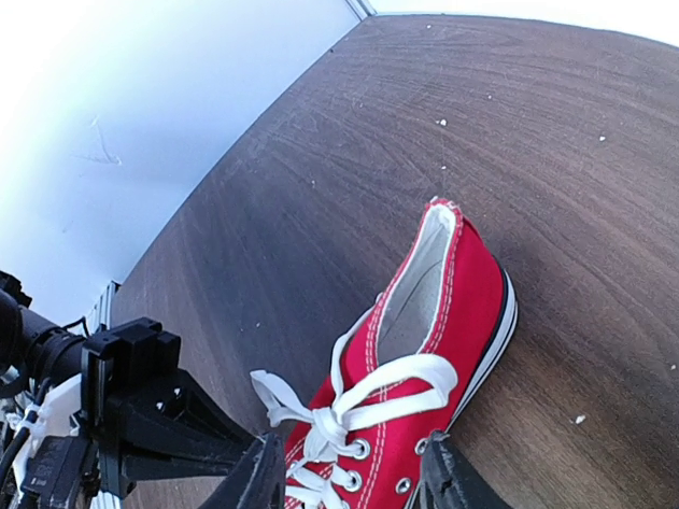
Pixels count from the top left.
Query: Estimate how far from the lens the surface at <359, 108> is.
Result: Roughly 389 mm
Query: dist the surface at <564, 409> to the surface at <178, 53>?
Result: Roughly 656 mm
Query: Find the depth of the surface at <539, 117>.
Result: Roughly 235 mm
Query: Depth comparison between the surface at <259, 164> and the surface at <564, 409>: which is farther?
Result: The surface at <259, 164>
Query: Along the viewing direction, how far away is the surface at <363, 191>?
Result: Roughly 312 mm
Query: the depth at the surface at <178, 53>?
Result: Roughly 497 mm
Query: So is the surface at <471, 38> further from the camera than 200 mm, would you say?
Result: Yes
